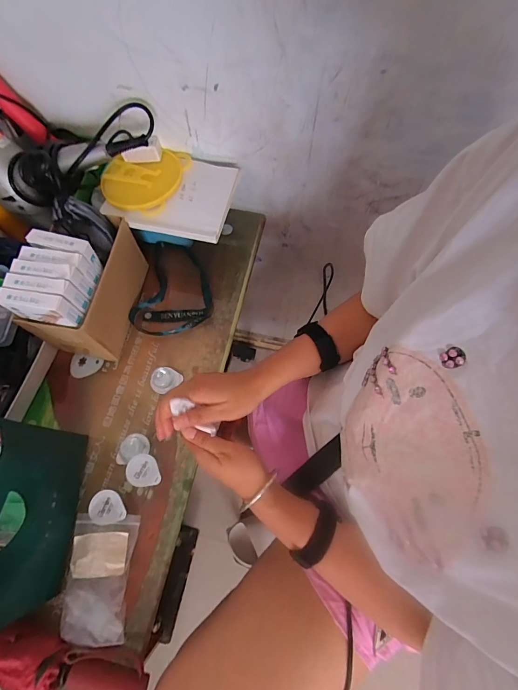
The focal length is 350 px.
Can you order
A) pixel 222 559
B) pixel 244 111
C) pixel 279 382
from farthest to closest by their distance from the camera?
1. pixel 222 559
2. pixel 244 111
3. pixel 279 382

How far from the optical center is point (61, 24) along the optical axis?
437 mm

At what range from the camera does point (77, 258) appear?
44.9cm

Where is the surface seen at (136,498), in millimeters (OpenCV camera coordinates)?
(-178, 223, 508)

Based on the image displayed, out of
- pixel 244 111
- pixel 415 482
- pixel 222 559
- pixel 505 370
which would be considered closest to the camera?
pixel 505 370

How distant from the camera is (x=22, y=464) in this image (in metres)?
0.396

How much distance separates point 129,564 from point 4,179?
0.567 metres

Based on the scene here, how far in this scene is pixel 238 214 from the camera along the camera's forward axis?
2.237 feet

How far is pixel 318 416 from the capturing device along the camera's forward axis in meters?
0.455

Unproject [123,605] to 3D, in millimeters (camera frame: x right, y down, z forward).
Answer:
(-171, 329, 443)

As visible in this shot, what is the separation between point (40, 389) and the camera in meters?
0.559

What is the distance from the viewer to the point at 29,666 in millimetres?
395

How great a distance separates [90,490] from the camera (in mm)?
511

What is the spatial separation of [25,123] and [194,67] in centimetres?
30.1

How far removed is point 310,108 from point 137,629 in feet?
2.389

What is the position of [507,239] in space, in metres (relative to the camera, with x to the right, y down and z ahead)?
(0.153, -0.065, 0.216)

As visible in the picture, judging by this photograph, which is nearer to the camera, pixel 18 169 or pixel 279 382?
pixel 279 382

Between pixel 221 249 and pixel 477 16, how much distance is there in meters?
0.443

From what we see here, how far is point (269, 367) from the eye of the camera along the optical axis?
43.5cm

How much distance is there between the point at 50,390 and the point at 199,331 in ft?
0.843

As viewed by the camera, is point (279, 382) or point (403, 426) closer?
point (403, 426)

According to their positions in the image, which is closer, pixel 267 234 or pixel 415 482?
pixel 415 482

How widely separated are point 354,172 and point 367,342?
1.037ft
